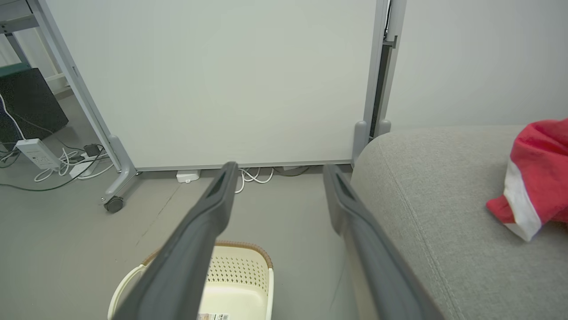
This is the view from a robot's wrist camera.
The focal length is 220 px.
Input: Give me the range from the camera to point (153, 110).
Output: 783mm
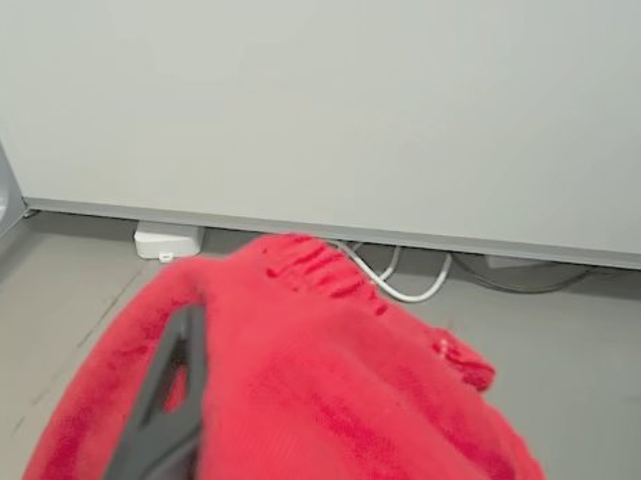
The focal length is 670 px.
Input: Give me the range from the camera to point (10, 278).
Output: 906mm
